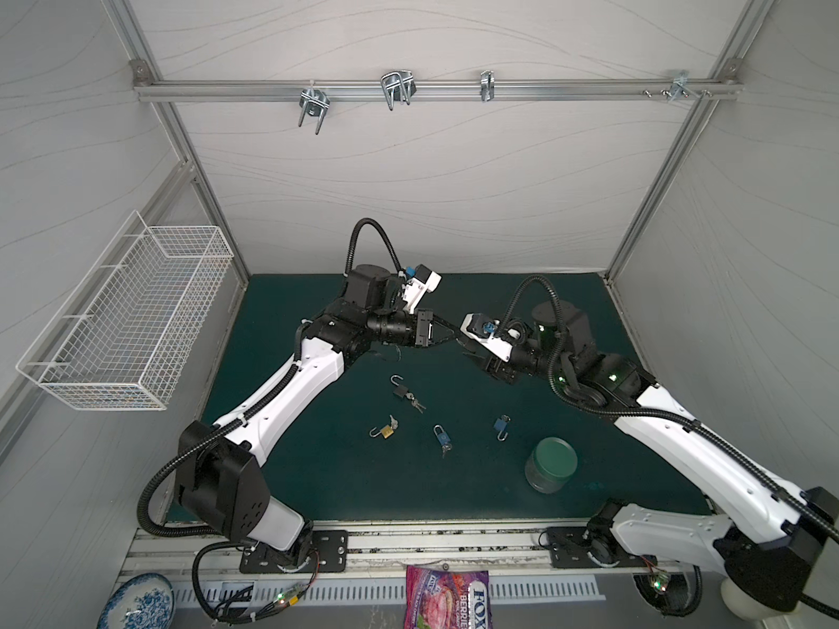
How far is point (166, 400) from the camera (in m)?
0.603
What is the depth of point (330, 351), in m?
0.544
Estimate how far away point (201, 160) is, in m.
0.963
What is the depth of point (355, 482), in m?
0.836
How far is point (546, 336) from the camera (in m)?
0.528
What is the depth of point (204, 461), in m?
0.453
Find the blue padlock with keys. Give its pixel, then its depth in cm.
(444, 440), 89.4 cm
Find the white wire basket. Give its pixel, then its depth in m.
(127, 332), 0.699 m
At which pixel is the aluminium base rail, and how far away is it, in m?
(372, 546), 0.764 m
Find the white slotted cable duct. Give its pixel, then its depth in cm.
(561, 588), 71.8 cm
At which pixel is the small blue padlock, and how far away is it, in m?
(500, 424), 0.923 m
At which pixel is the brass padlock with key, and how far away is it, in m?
(388, 431), 0.906 m
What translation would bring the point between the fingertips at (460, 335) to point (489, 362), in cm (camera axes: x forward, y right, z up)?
-7.7, 3.9, -3.9
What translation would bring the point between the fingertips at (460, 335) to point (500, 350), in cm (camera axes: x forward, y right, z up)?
-9.4, 5.4, -1.7
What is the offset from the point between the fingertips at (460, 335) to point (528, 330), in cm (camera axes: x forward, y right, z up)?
-6.0, 10.8, 1.3
